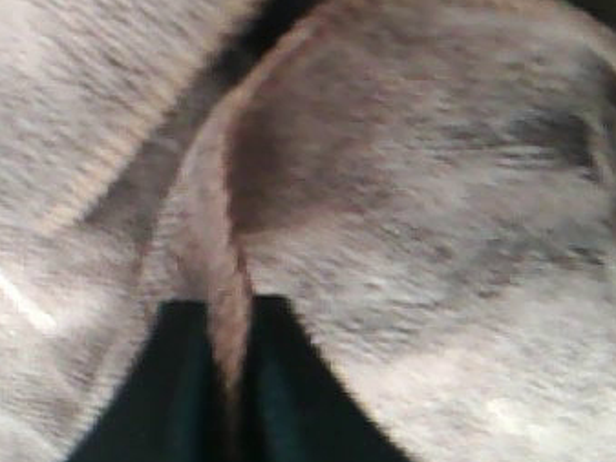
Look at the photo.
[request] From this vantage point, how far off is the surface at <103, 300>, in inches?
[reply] 6.1 inches
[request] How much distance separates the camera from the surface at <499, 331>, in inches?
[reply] 5.2 inches
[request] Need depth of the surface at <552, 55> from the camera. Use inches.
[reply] 4.6 inches
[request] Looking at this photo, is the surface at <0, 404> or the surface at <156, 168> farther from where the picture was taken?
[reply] the surface at <0, 404>
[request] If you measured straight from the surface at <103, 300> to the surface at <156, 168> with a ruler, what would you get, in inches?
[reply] 1.1 inches
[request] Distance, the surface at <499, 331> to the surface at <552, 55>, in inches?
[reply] 1.5 inches
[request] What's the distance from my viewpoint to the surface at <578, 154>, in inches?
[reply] 4.8 inches
